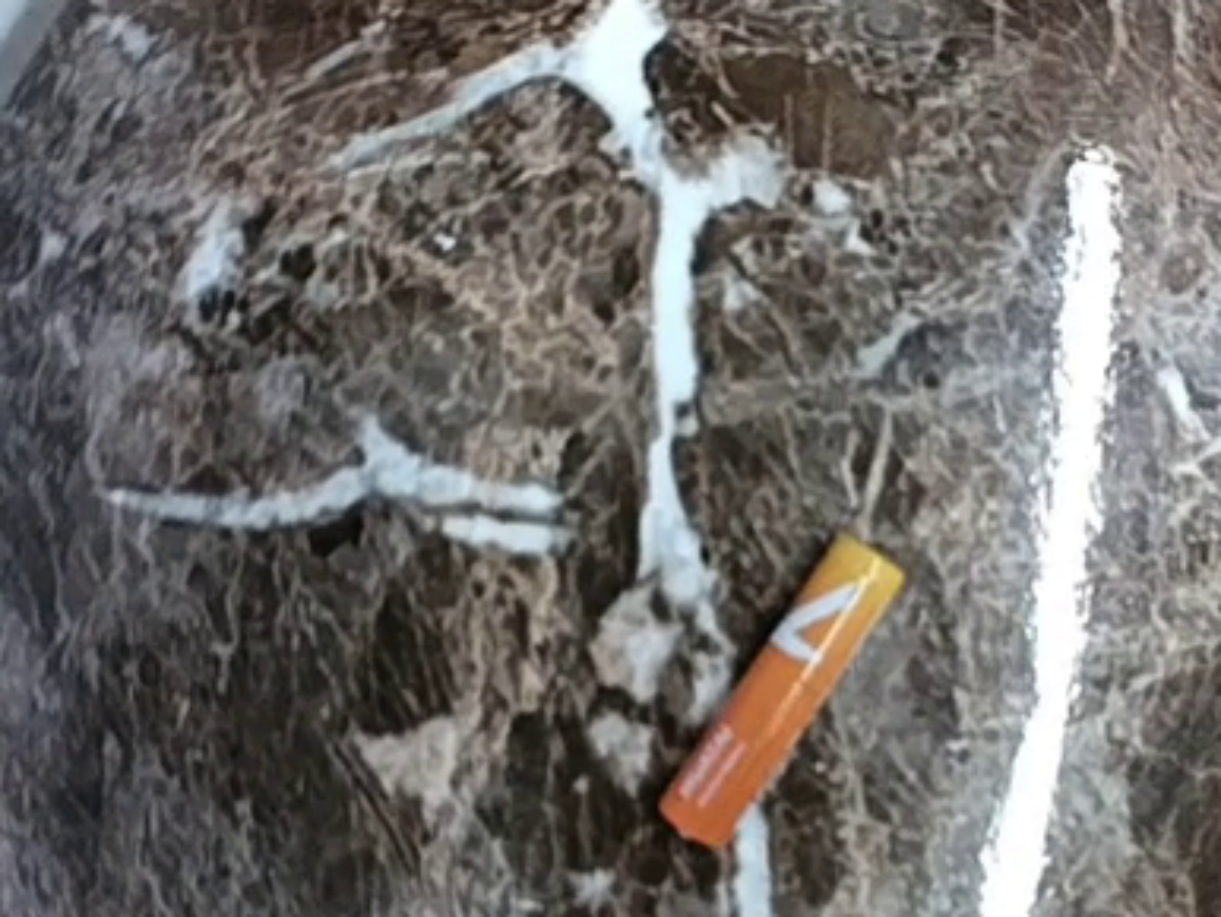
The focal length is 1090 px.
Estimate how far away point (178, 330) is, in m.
0.15
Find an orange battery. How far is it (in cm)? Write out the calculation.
Position in the image: (852, 586)
Endpoints: (688, 837), (875, 552)
Span in pixels = √((875 - 688)² + (837 - 552)²) = 341 px
Actual span ≈ 4.3 cm
Depth = focal length × actual span / span in pixels = 1090 × 4.3 / 341 = 13.7 cm
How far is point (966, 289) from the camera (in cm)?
14.3
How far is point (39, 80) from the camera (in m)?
0.15
